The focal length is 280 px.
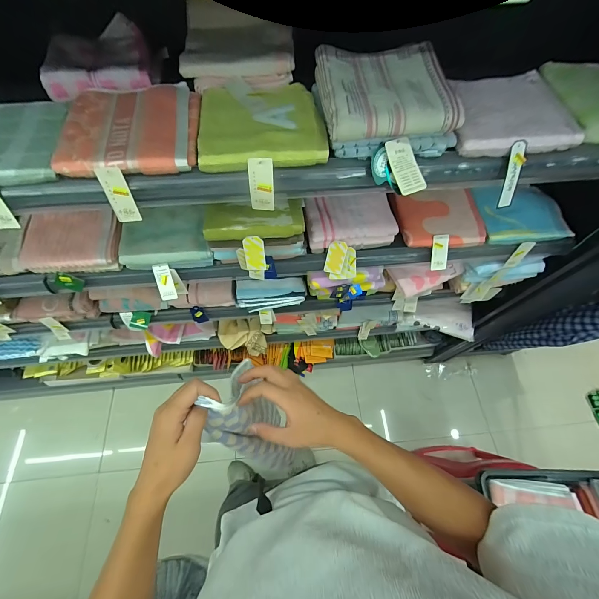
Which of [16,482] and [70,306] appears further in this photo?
[16,482]

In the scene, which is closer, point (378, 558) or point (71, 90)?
point (378, 558)

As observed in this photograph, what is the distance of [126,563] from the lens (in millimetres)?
278

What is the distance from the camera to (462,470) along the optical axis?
1.012 meters

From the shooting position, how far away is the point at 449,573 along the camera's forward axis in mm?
251

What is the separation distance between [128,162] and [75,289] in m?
0.387

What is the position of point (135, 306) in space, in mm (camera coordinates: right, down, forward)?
(-468, 21, 810)

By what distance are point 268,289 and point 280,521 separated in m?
0.526

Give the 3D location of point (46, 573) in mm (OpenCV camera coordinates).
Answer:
(-1195, 1294, 1344)

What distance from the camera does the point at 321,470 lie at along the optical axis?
1.848 ft

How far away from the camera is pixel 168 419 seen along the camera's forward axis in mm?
309

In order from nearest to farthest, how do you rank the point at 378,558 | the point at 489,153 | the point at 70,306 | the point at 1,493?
the point at 378,558 → the point at 489,153 → the point at 70,306 → the point at 1,493

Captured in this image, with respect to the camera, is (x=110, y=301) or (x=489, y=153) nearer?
(x=489, y=153)

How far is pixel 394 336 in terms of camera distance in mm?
1395

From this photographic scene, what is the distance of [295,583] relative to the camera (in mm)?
283

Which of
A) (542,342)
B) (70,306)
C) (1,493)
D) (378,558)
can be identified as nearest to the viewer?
(378,558)

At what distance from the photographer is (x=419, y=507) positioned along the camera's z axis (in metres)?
0.346

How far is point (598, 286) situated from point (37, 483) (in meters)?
2.392

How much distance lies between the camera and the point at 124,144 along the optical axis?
0.400 metres

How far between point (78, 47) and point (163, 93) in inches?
9.37

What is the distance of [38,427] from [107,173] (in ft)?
5.767

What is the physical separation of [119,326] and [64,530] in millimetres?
1379

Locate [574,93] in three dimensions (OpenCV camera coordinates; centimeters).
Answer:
(42.7, -31.9, 44.2)
